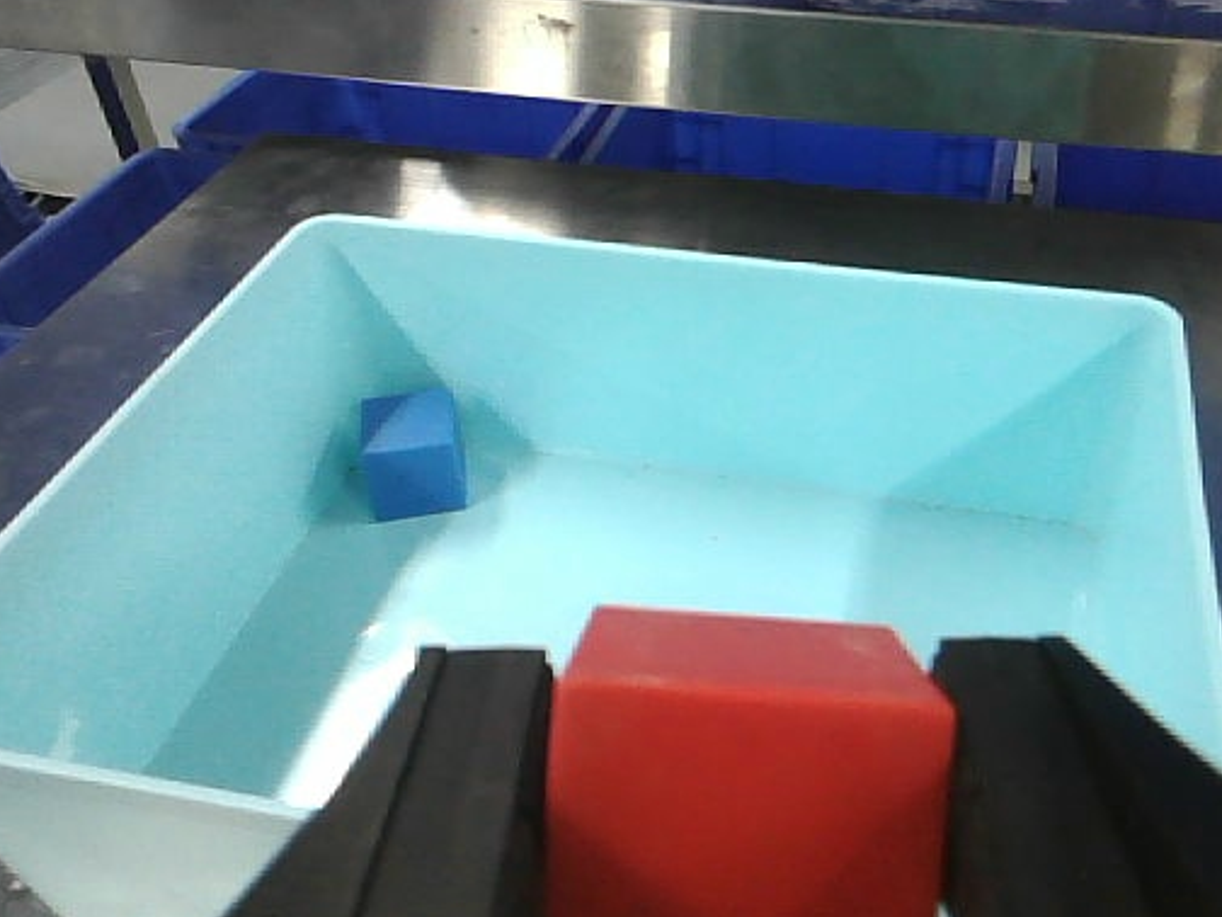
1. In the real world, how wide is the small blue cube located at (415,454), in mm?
37 mm
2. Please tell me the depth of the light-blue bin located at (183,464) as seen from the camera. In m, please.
0.384 m
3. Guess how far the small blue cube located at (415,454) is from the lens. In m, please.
0.446 m
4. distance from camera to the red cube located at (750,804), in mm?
98 mm
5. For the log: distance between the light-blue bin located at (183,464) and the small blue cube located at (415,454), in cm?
8.4 cm
